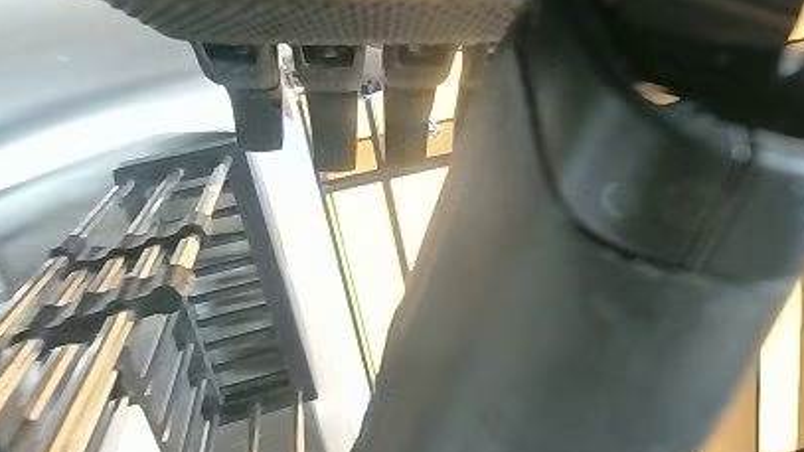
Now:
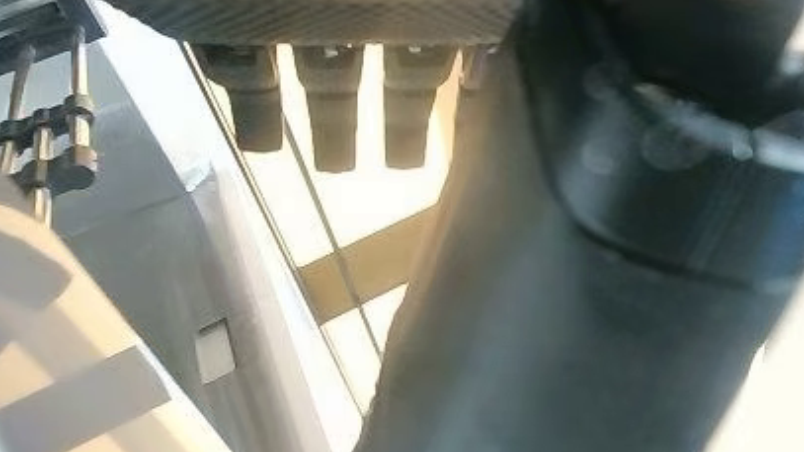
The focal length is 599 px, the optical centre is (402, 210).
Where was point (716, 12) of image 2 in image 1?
on the gripper
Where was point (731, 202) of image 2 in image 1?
on the gripper
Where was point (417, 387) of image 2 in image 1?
on the gripper
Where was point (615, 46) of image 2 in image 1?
on the gripper
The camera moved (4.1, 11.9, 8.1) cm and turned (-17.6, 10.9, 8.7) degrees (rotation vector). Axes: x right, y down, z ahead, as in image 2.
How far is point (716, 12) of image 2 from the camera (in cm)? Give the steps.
In image 1: it moves with the camera, so can't triangulate
Depth by eye ≈ 5.1 cm
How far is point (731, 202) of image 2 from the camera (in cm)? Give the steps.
In image 1: it moves with the camera, so can't triangulate
Depth by eye ≈ 4.7 cm
